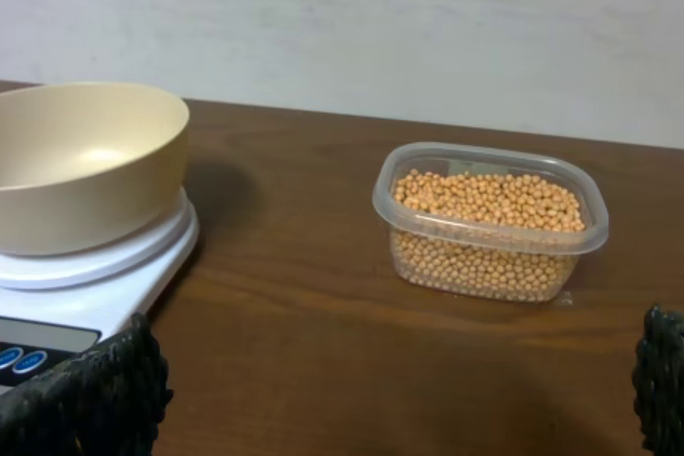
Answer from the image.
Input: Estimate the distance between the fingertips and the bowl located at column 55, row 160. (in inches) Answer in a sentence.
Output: The bowl located at column 55, row 160 is located 15.7 inches from the end effector's fingertips.
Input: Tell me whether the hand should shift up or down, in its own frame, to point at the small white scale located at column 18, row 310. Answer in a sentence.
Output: In gripper coordinates, pointing straight at the small white scale located at column 18, row 310 requires the gripper to move down.
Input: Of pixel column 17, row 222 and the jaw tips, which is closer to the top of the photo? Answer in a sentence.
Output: Pixel column 17, row 222 is nearer the top of the photo than the jaw tips.
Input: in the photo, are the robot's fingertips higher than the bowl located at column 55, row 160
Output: No.
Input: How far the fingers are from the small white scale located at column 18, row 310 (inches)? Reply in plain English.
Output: Straight-line range from the fingertips to the small white scale located at column 18, row 310: 12.0 inches.
